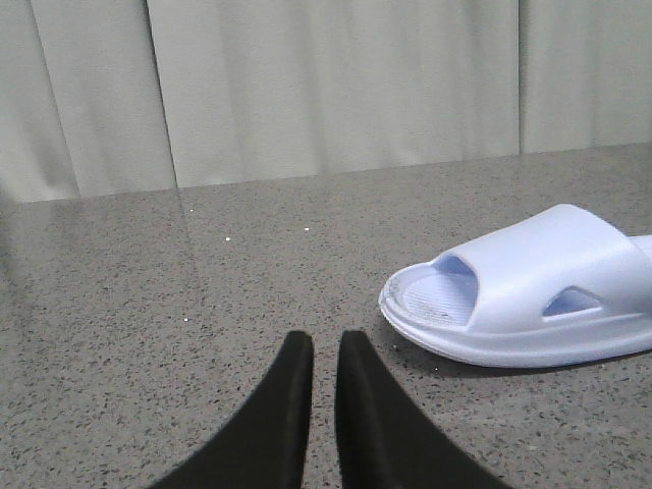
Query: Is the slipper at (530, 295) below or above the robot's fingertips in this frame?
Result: above
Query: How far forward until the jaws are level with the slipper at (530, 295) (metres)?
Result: 0.121 m
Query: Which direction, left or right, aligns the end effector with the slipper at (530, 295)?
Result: right
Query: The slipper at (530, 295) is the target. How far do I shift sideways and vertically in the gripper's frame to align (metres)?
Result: right by 0.102 m, down by 0.048 m
